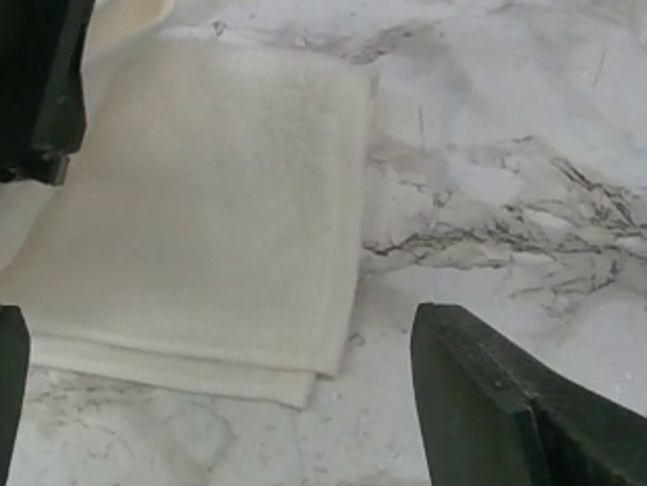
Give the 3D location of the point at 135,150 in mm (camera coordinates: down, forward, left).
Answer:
(-43, 415, 88)

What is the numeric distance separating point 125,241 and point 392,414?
0.14m

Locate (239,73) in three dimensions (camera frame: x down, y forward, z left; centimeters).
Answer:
(-8.0, 42.2, 4.0)

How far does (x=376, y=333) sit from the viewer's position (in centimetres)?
37.9

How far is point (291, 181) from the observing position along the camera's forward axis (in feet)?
1.32

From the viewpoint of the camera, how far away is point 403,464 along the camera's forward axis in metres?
0.36

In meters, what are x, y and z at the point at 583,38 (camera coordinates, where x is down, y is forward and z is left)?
(-0.093, 0.412, -0.117)

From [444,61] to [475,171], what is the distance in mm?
56

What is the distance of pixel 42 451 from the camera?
37.6 cm

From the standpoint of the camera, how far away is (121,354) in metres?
0.39

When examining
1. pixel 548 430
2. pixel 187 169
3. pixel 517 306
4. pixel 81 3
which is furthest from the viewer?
pixel 187 169

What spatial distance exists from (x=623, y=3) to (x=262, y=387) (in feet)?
0.78

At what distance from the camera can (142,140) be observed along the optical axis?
1.365 feet

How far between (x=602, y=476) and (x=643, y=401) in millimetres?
301

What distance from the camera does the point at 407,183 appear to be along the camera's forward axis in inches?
15.66

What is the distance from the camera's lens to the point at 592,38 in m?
0.41

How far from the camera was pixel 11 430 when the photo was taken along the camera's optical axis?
0.14 m

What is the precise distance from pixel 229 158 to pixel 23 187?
11.0cm

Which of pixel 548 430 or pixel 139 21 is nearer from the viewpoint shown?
pixel 548 430

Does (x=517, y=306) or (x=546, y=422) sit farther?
(x=517, y=306)

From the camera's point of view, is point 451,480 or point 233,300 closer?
point 451,480

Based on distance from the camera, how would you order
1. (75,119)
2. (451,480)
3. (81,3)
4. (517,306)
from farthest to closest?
(517,306) → (75,119) → (81,3) → (451,480)

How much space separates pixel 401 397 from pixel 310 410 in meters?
0.04
